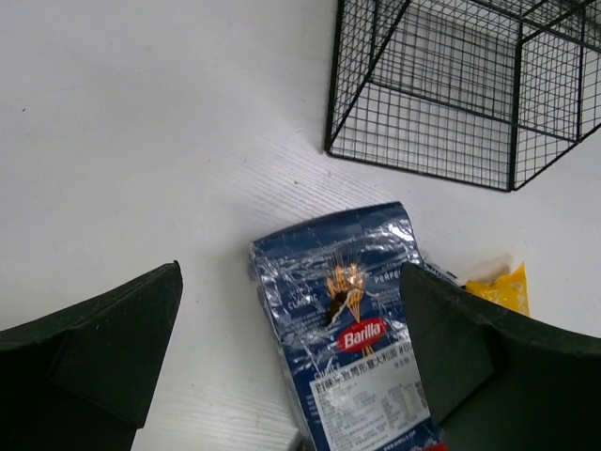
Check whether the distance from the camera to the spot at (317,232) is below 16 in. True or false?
True
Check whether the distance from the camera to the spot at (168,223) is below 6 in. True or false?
False
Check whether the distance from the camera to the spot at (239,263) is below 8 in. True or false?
False
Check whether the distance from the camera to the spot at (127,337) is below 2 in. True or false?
False
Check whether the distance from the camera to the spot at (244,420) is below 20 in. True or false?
True
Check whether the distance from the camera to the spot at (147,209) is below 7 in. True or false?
False
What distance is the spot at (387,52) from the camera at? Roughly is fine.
16 in
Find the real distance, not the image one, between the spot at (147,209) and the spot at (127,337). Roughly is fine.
10 in
